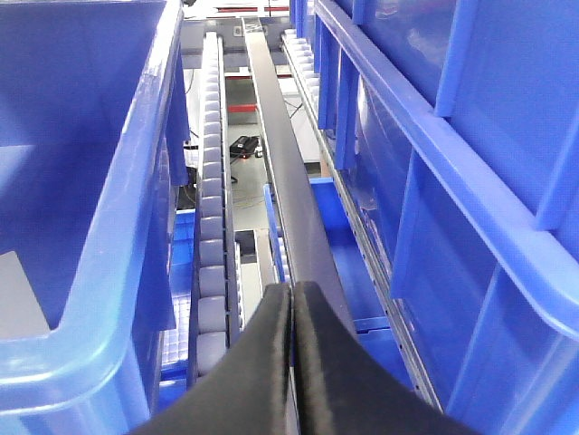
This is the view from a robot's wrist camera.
Input: How far is the roller rail located at [210, 227] from me, looking through this camera?
[1] 952 mm
[2] 469 mm
[3] 231 mm
Output: [2]
Input: Say the depth of pixel [336, 389].
[1] 241 mm
[2] 70 mm
[3] 130 mm
[4] 38 mm
Output: [2]
Input: What is the depth value of pixel [57, 333]?
[1] 79 mm
[2] 244 mm
[3] 139 mm
[4] 430 mm
Output: [3]
Input: Which of pixel [265, 398] or pixel [410, 380] is the shorter distance from the camera?
[1] pixel [265, 398]
[2] pixel [410, 380]
Output: [1]
Input: need distance pixel [336, 389] to the roller rail located at [210, 227]
[1] 409 mm
[2] 697 mm
Output: [1]
Input: Depth reading at pixel [435, 89]?
[1] 126 mm
[2] 186 mm
[3] 275 mm
Output: [3]
